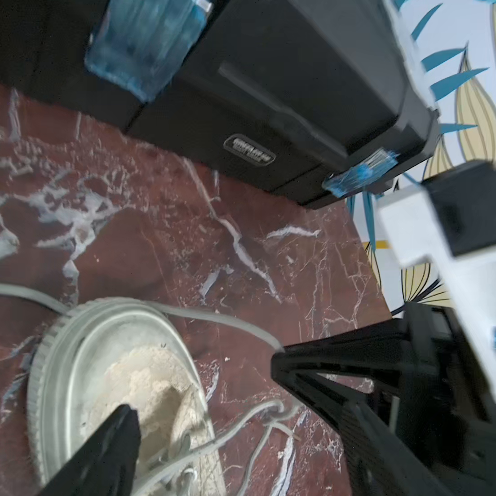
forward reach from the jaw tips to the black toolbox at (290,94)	7.6 in
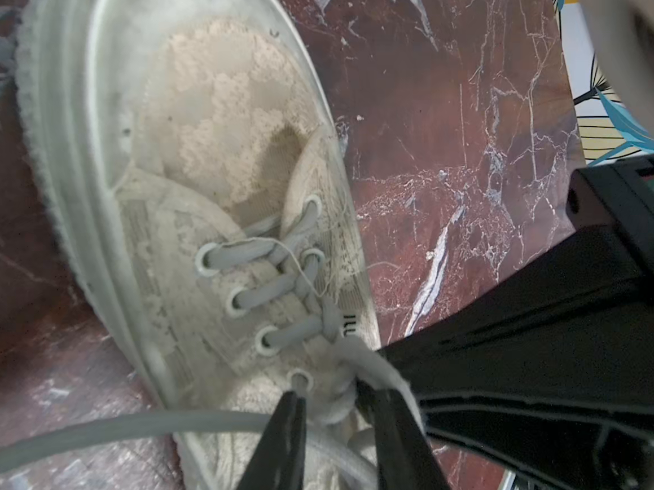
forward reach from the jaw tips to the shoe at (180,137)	1.8 in
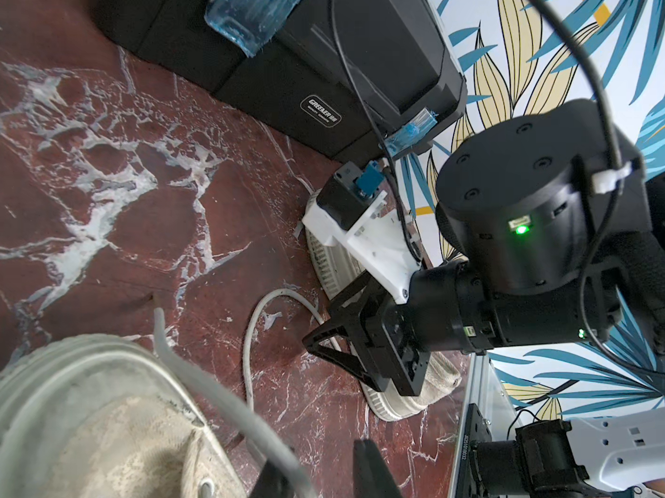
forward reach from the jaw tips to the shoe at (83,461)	0.5 in
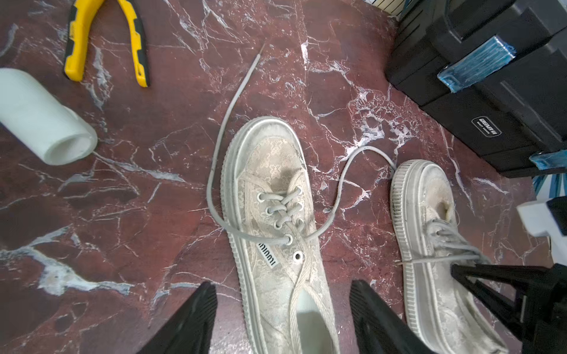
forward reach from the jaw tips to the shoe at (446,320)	3.3 in
